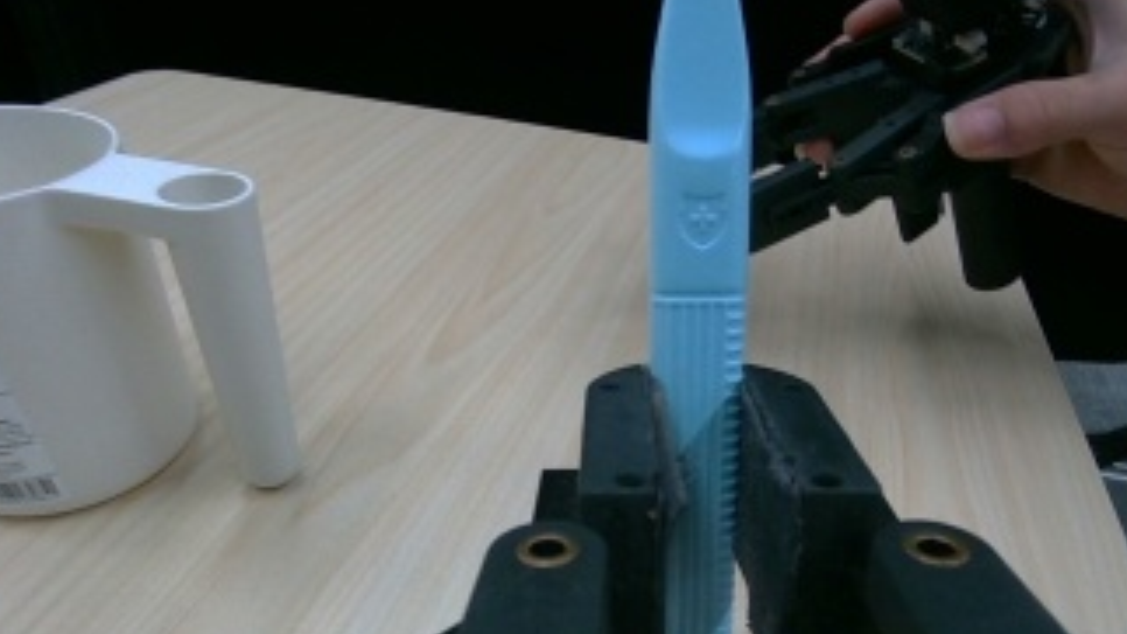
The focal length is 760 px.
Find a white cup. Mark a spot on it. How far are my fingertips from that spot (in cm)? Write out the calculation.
Where the fingertips would meet: at (698, 425), depth ≈ 11.4 cm
White cup: at (43, 387), depth ≈ 19.8 cm
Forward = object depth - fingertip depth = 19.8 - 11.4 = 8.4 cm
Right of the fingertips ≈ -16.5 cm
Down from the fingertips ≈ -0.4 cm
Straight-line distance = √(forward² + right² + down²) = √(8.4² + (-16.5)² + (-0.4)²) = 18.5 cm
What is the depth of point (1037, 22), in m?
0.258
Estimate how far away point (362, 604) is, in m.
0.209
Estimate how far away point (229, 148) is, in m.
0.452
